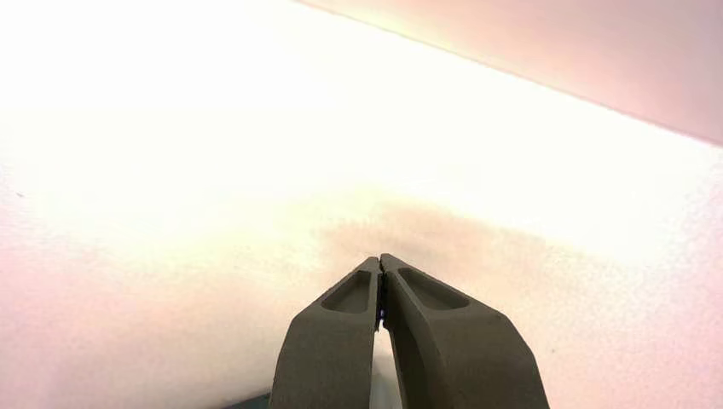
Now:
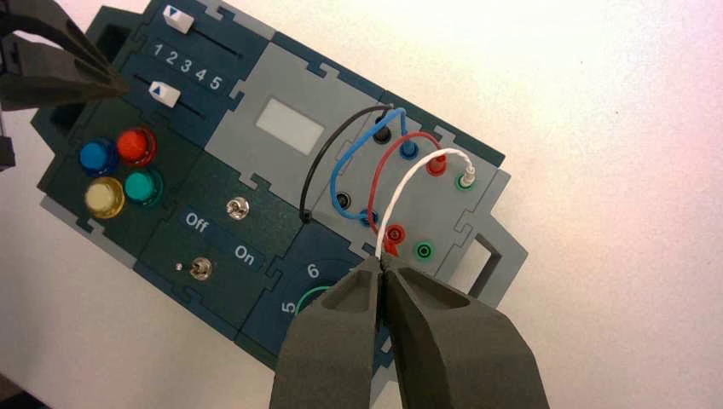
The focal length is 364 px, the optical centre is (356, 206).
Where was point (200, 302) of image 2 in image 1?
out of view
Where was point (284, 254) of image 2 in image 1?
out of view
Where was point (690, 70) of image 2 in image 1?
[682, 360]
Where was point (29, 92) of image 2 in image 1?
out of view
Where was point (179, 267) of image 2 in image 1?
out of view
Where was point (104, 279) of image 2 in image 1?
out of view
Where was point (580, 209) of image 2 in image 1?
out of view
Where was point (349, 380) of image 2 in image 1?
on the gripper
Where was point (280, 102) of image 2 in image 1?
out of view
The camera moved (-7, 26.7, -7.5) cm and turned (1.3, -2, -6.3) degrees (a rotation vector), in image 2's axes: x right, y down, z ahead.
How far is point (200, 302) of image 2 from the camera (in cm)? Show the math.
In image 1: out of view, so can't triangulate
Estimated depth ≈ 27.2 cm
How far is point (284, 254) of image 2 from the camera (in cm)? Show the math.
In image 1: out of view, so can't triangulate
Estimated depth ≈ 26.7 cm
